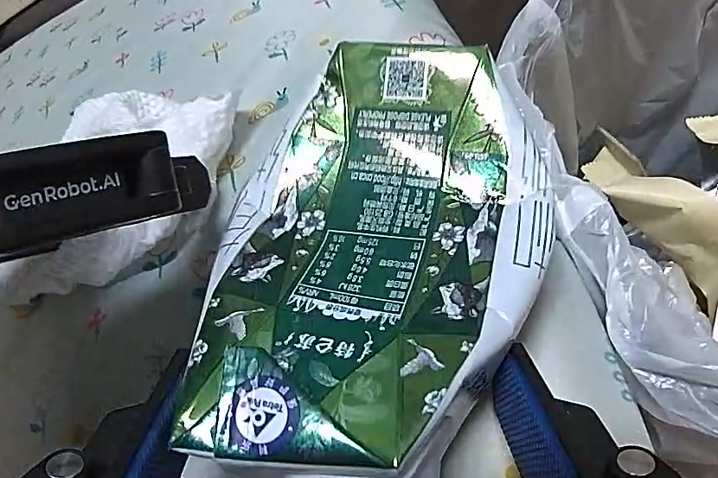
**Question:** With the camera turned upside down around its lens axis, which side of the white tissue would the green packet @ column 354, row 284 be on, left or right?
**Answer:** left

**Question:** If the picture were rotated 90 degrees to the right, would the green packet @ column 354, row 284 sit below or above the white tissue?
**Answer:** below

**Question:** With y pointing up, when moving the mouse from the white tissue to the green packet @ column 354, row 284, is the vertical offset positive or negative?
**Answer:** negative

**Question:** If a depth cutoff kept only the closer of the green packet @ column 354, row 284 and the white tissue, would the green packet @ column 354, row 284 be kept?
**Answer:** yes

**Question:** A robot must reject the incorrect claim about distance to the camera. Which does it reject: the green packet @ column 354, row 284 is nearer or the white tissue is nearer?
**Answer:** the white tissue is nearer

